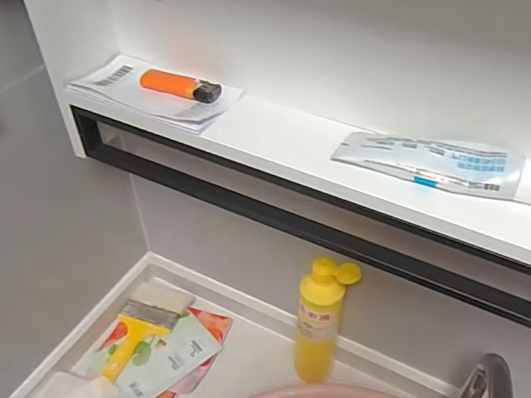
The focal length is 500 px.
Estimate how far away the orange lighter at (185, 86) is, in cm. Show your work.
Endpoints: (140, 76), (219, 96)
Physical span: about 8.2 cm
Apparent span = sqrt((219 - 140)^2 + (96 - 76)^2) = 81 px
Distance = focal length * physical span / apparent span = 500 * 8.2 / 81 = 50.6 cm
